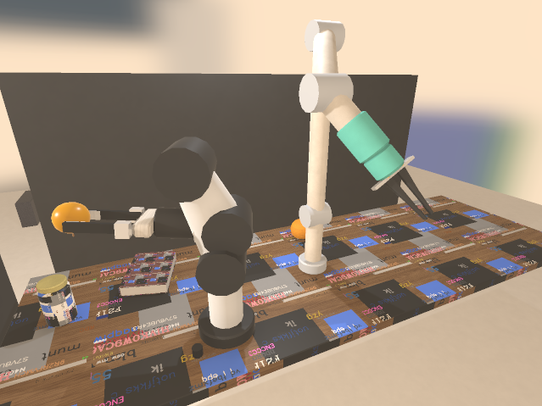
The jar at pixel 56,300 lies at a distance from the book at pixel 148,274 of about 24 cm.
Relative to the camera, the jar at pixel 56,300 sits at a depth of 73 cm.
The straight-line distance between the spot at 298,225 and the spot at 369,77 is 89 cm.
